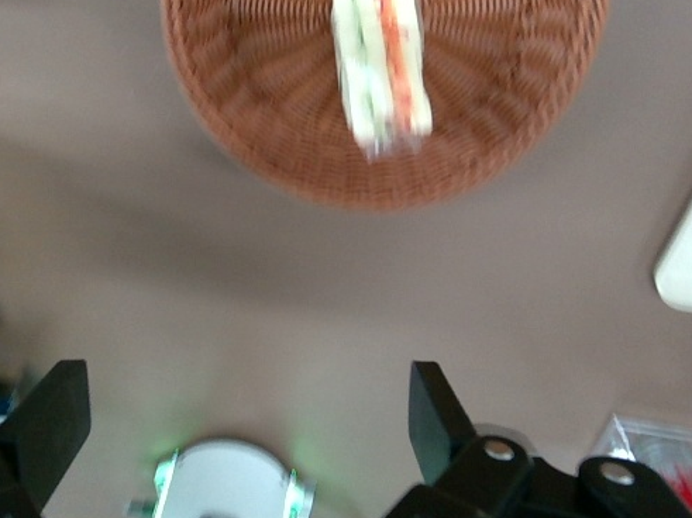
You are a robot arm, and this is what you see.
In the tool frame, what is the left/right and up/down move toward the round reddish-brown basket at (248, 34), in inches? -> left 0.8 in; up 5.2 in
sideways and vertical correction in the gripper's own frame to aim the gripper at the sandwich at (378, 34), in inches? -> right 2.6 in; up 4.8 in
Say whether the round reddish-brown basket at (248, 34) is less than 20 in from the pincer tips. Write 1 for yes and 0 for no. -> 1
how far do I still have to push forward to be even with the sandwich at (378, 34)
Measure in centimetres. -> approx. 20.3 cm
